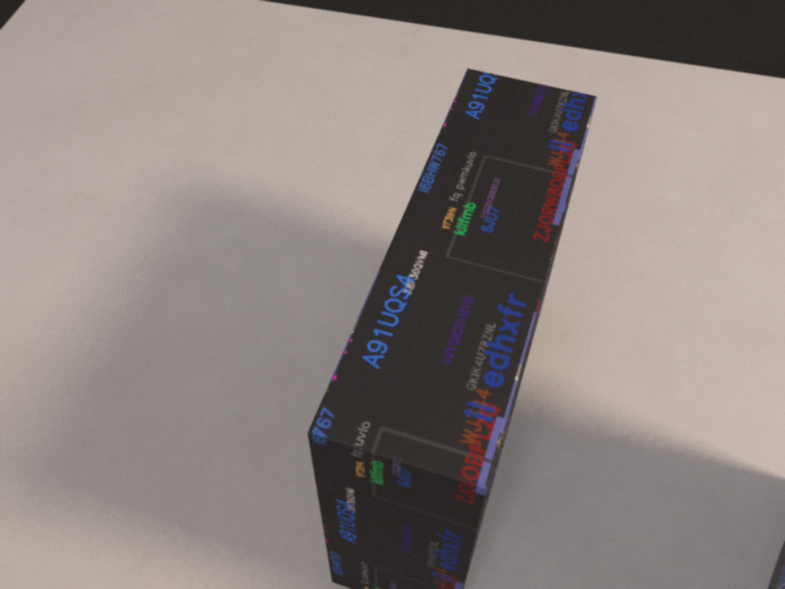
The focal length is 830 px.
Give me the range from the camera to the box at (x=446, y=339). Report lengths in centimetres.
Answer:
28.9 centimetres
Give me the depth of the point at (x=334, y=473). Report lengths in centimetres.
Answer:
28.7 centimetres
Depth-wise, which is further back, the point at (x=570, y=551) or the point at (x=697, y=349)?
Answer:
The point at (x=697, y=349)
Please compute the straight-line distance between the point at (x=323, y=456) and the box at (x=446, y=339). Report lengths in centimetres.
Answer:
5.8 centimetres
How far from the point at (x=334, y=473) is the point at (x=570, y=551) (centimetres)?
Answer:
16.9 centimetres
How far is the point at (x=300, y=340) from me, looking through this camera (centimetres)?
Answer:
47.3 centimetres
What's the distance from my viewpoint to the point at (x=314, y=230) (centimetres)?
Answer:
52.3 centimetres
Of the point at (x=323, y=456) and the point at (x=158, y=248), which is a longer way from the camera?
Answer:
The point at (x=158, y=248)
